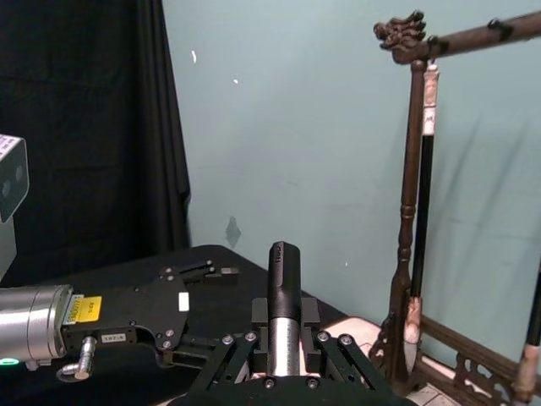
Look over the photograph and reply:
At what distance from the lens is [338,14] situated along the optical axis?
0.455 meters

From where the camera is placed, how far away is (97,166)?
2.735ft

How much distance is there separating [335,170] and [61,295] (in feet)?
1.238

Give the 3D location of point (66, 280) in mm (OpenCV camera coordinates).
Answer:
(-394, 150, 644)

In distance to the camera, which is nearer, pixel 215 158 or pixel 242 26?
pixel 242 26

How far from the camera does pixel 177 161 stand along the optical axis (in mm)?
912

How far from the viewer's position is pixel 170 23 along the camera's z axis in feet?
2.881

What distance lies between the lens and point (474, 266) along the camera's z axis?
357 mm

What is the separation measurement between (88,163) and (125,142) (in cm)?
10.7

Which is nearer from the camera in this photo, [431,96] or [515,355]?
[431,96]

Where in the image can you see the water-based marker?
(283, 280)

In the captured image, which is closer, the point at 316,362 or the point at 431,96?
the point at 316,362

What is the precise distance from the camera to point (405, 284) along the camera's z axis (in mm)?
303

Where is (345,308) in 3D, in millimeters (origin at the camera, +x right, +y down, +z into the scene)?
(120, 164, 519)

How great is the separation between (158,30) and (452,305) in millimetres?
888

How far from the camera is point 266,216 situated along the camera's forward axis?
66.1cm

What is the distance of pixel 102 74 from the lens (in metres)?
0.812

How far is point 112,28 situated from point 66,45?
0.118 m
